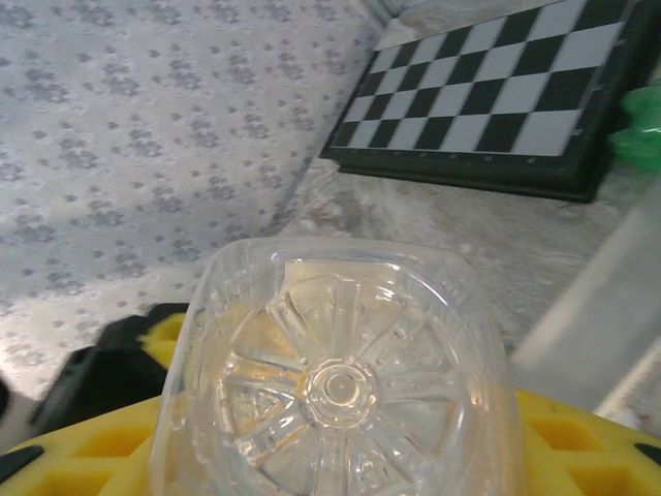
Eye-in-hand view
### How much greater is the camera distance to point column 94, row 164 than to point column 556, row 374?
Around 27.4 cm deeper.

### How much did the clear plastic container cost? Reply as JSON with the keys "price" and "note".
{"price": null, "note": "The photo doesn't show what the container cost, so I can't tell."}

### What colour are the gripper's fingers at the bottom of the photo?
The gripper's fingers are yellow.

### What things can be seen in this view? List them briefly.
Clear plastic container, chessboard, translucent object with a green part, floral-patterned surface, yellow gripper fingers

